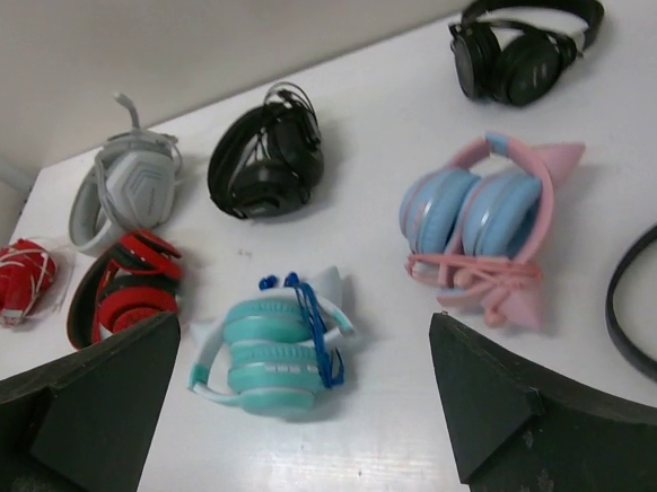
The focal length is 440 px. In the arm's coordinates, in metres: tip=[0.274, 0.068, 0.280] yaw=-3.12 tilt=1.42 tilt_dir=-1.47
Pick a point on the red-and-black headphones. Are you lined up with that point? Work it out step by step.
Red-and-black headphones: pixel (130, 284)
Going straight down, the gripper lands at: (460, 444)
Gap right in the image: about -0.318 m
Gap up in the image: about 0.174 m
Image right, in the arm's axes = (cos(yaw), sin(yaw)) = (cos(-3.12), sin(-3.12)) = (-1.000, -0.022)
Image up, in the arm's axes = (-sin(yaw), cos(yaw)) = (0.022, -1.000)
Move = gap right * image right + gap up * image up = -0.318 * (-1.000, -0.022) + 0.174 * (0.022, -1.000) = (0.322, -0.167) m
New position = tip + move = (0.274, 0.068) + (0.322, -0.167) = (0.596, -0.099) m
Length of the move = sqrt(0.322^2 + (-0.167)^2) = 0.363 m
Lined up (within 0.02 m)? 0.363 >= 0.02, so no
